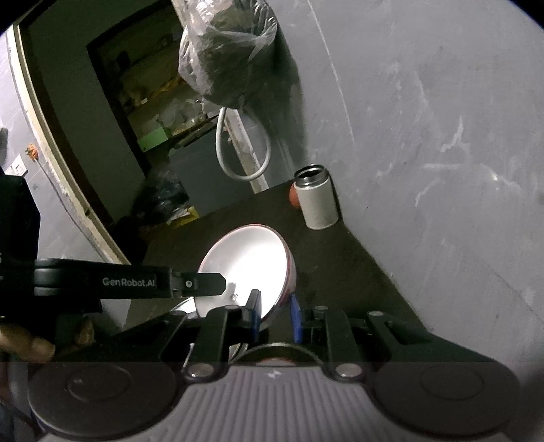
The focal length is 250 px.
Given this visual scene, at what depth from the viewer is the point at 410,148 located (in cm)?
17.9

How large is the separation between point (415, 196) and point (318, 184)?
0.779 ft

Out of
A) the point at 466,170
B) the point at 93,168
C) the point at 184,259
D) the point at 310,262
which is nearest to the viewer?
the point at 466,170

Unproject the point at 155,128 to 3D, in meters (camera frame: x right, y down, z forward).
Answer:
(-1.014, -0.876, 1.810)

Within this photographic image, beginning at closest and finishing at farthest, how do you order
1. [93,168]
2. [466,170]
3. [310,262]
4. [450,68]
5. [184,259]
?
1. [450,68]
2. [466,170]
3. [310,262]
4. [184,259]
5. [93,168]

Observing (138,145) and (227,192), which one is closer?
(227,192)

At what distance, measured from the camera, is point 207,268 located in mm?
193

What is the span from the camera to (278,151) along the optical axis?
873 millimetres

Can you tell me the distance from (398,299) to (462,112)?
257 mm

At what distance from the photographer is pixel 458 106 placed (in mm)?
107

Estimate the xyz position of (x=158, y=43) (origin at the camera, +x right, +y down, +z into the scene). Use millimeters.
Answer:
(-956, -1540, 1448)

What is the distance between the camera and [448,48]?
0.086m

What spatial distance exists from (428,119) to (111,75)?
233.1 centimetres

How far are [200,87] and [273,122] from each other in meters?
0.365

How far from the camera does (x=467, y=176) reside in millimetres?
126

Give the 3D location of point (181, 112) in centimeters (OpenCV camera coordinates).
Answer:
(-78.9, -100.4, 181.2)

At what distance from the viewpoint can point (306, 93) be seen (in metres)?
0.352

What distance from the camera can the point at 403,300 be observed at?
297 mm

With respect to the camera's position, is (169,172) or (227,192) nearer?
(227,192)

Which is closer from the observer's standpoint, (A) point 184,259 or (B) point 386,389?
(B) point 386,389

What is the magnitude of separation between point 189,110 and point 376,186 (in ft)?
6.591

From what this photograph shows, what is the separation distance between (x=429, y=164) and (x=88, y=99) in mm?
2249

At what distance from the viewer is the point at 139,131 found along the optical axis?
1.790 m
